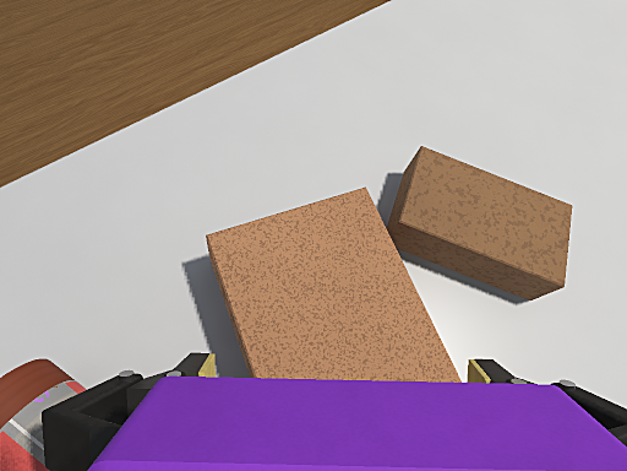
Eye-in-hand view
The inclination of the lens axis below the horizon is 65°.
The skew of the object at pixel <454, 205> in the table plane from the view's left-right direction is 19°.
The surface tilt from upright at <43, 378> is 33°.
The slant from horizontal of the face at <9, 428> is 10°.
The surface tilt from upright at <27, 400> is 57°.
